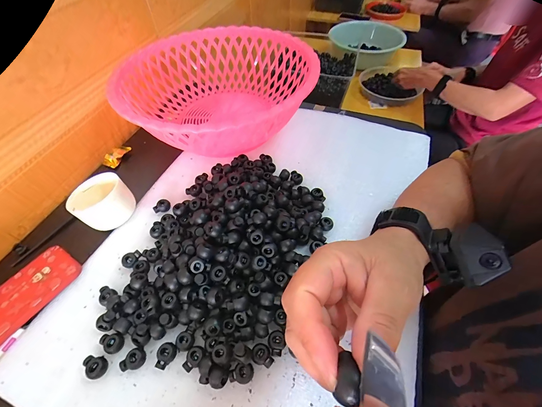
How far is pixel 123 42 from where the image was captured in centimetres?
42.0

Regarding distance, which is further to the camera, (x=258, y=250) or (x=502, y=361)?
(x=258, y=250)

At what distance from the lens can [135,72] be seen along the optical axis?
42.7 cm

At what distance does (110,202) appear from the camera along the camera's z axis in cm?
33.4

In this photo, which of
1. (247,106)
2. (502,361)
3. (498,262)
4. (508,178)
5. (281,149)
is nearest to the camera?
(498,262)

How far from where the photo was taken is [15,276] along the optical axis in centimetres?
30.6

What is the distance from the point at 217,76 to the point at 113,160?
256 mm

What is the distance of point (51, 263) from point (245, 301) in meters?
0.24

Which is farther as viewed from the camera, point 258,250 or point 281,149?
point 281,149

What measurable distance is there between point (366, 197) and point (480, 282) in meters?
0.20

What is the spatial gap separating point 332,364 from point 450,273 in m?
0.14

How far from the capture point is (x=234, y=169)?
384mm

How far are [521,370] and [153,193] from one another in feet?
1.37

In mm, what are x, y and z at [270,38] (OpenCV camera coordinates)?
(-1, -300, 474)

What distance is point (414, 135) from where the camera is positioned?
44.0cm

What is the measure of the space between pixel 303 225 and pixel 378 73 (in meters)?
1.01

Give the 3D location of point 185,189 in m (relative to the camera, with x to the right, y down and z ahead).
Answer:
(-0.120, -0.020, 0.369)

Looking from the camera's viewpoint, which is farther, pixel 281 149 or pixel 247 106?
pixel 247 106

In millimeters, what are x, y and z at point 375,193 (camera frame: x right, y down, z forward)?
(149, -15, 373)

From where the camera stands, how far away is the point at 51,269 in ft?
1.00

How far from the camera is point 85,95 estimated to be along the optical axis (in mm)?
384

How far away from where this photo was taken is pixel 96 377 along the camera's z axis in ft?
0.79

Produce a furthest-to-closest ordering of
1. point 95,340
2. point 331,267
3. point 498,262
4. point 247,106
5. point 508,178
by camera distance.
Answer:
1. point 247,106
2. point 95,340
3. point 508,178
4. point 498,262
5. point 331,267
